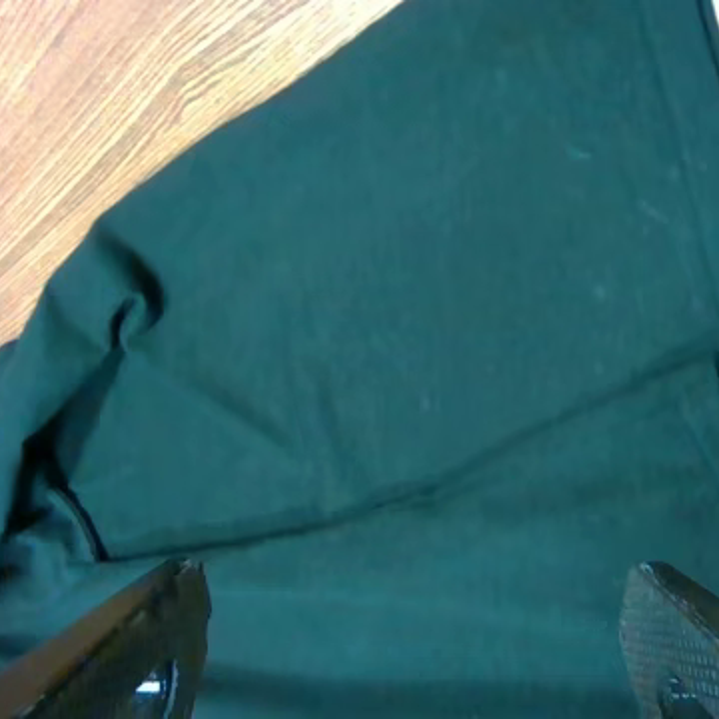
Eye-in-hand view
1. Determine the left-right offset of the garment at 394,378 from the fingertips.
1.0 cm to the left
2. If we only count the gripper's forward direction, how far is the garment at 394,378 from the fingertips?
A) 9.0 cm
B) 18.5 cm
B
